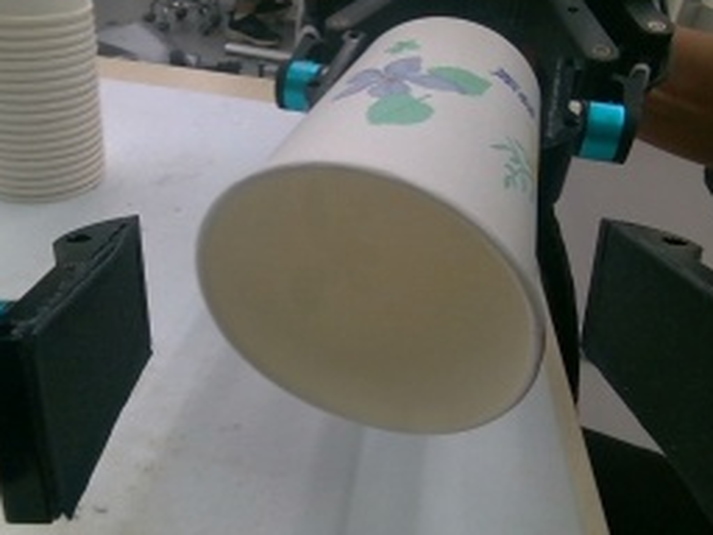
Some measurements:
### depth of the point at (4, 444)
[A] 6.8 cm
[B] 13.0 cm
A

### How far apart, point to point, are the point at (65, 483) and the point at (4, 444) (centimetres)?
0.9 cm

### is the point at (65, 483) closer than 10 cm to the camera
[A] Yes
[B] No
A

